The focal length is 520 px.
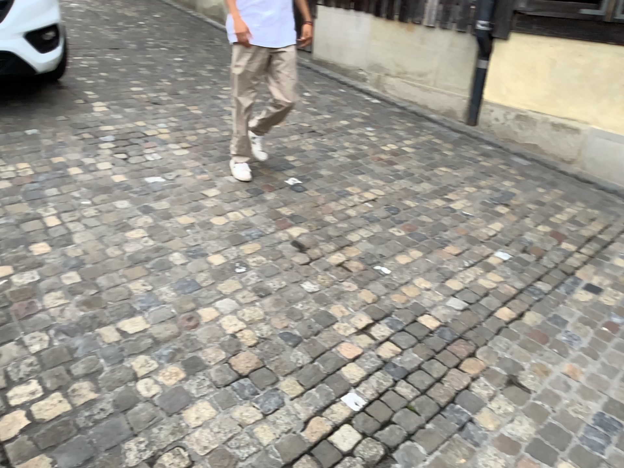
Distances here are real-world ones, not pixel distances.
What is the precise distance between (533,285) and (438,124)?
2.67 m

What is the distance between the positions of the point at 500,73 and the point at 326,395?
141 inches

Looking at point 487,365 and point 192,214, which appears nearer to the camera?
point 487,365

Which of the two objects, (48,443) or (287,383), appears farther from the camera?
(287,383)

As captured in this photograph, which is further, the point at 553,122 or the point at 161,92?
the point at 161,92

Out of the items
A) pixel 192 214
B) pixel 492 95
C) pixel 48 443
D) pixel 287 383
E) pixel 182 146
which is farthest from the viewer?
pixel 492 95

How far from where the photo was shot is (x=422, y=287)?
2.45 meters

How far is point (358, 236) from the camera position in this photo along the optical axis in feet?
9.23

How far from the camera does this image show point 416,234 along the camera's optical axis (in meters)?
2.92

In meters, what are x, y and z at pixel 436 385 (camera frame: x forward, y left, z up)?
(1.92, -0.48, -0.56)

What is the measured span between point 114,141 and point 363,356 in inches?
95.8

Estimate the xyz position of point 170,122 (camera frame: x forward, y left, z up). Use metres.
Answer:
(4.03, 1.06, 0.88)

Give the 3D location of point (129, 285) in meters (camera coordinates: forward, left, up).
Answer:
(2.20, 0.76, -0.22)

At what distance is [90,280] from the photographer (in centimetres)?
219

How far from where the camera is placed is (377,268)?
256 cm

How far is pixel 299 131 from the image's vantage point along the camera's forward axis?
4227 mm

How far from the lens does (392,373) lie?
1945mm

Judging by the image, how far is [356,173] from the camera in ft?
11.8

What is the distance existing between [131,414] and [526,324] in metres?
1.68

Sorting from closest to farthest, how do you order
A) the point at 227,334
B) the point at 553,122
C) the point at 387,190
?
the point at 227,334, the point at 387,190, the point at 553,122

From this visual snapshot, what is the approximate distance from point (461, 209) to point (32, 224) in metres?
2.43

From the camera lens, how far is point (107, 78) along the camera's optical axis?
4820mm

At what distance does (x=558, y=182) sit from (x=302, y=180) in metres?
1.98
